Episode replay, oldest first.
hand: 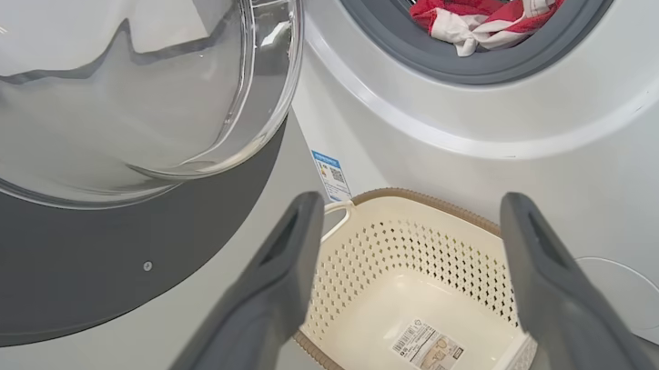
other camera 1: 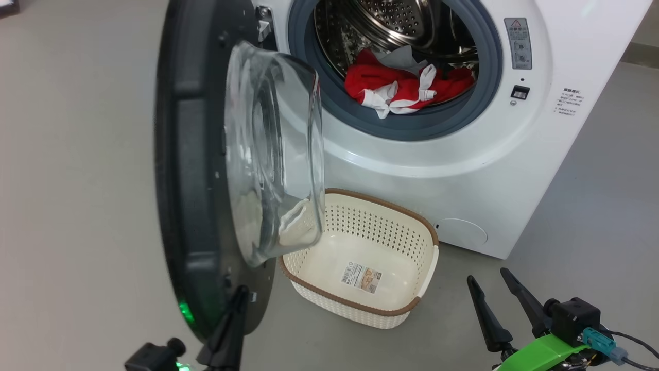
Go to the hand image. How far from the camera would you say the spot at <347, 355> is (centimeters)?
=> 55.3 centimeters
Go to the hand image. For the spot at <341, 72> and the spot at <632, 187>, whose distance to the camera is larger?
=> the spot at <341, 72>
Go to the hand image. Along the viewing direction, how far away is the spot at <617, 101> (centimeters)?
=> 30.5 centimeters
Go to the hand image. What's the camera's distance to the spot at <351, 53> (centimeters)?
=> 50.1 centimeters
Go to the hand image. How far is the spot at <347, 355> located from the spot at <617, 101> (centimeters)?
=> 40.8 centimeters
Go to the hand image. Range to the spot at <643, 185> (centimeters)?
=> 32.0 centimeters
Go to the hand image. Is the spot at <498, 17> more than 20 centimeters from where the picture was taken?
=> yes
